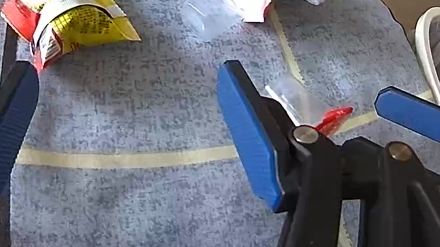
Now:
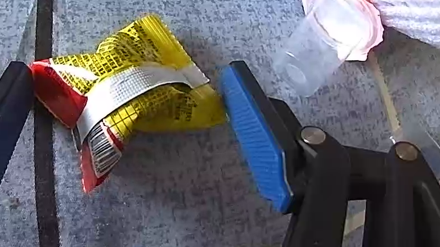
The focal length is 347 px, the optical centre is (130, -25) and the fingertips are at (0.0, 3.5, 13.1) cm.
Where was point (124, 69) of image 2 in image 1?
out of view
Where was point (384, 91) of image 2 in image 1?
[287, 52]
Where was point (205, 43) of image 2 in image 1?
out of view
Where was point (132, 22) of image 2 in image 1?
out of view
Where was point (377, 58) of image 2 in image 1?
[283, 27]
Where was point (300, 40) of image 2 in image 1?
[203, 0]
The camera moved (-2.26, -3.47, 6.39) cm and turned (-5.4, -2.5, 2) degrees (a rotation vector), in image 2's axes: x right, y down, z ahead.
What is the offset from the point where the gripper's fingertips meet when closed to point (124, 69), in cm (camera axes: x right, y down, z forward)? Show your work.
In image 1: out of view, so can't triangulate
Depth by eye ≈ 10.7 cm
Right of the camera = (x - centre x) × depth / focal length = (124 - 130) × 10.7 / 347 = -0.2 cm
Down from the camera = (y - centre y) × depth / focal length = (69 - (-25)) × 10.7 / 347 = 2.9 cm
Offset = (right, down, depth) - fingertips = (-0.2, 2.9, 10.7) - (0.0, 3.5, 13.1) = (-0.2, -0.6, -2.4) cm
Between the fingers? maybe
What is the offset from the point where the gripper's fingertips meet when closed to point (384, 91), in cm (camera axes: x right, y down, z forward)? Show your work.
In image 1: (287, 52)
Lens distortion: too large to triangulate
Depth by eye ≈ 14.1 cm
Right of the camera ≈ 13.6 cm
Down from the camera ≈ 6.2 cm
Offset = (right, down, depth) - fingertips = (13.6, 6.2, 14.1) - (0.0, 3.5, 13.1) = (13.6, 2.7, 1.0) cm
Between the fingers? no
